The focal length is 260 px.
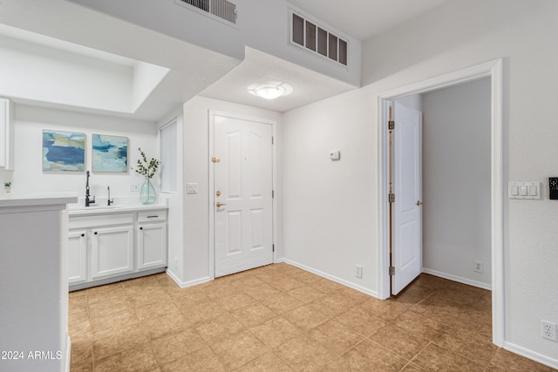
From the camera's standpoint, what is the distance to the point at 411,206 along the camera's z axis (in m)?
3.01

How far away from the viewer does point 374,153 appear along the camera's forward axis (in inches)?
105

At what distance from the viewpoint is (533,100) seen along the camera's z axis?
1720 millimetres

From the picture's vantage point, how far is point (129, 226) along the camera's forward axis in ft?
10.4

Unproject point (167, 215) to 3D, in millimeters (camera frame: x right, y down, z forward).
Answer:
(-1480, 395, 3439)

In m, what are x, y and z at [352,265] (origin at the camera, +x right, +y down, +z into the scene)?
(0.83, 0.90, 2.92)

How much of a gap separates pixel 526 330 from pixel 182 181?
3241 mm

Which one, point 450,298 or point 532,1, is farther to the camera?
point 450,298

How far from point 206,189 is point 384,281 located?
2.23 meters

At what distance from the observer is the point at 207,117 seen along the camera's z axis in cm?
314

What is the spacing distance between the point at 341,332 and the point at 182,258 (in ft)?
6.20

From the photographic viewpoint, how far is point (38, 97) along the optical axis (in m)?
2.86

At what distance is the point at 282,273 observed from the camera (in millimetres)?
3418

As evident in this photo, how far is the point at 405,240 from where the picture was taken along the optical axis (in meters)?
2.91

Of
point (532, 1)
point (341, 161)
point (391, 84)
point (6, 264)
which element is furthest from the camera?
point (341, 161)

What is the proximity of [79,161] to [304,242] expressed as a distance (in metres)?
3.11

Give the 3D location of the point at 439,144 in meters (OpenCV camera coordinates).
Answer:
(2.04, -0.53, 3.27)

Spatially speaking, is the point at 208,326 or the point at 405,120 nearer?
the point at 208,326

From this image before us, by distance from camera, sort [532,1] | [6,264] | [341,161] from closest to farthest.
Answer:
1. [6,264]
2. [532,1]
3. [341,161]

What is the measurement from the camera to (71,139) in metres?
3.25

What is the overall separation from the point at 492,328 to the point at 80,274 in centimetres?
398

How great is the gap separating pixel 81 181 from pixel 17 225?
2.65 m

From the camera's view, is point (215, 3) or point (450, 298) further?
point (450, 298)
